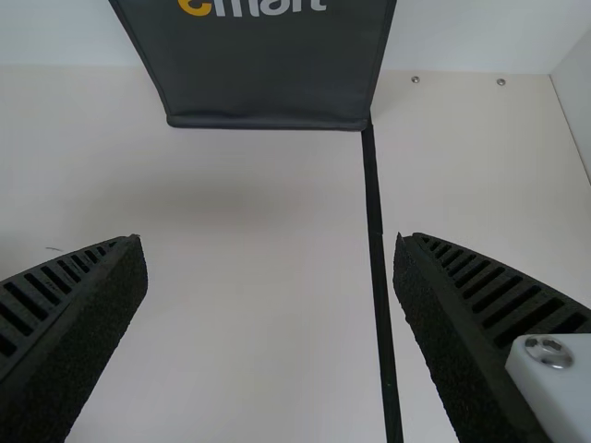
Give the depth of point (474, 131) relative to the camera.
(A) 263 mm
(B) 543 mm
(B)
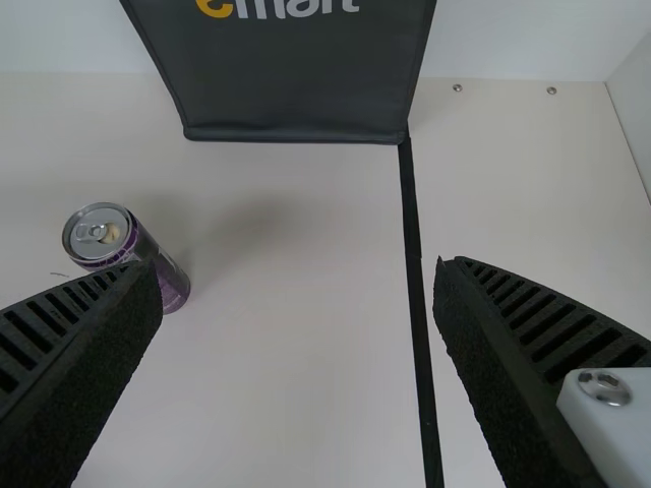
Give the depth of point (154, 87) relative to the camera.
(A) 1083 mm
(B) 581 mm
(B)
